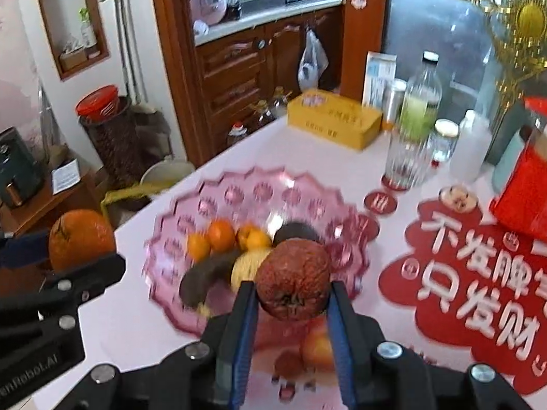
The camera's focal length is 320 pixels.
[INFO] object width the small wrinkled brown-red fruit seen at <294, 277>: 2.7 centimeters
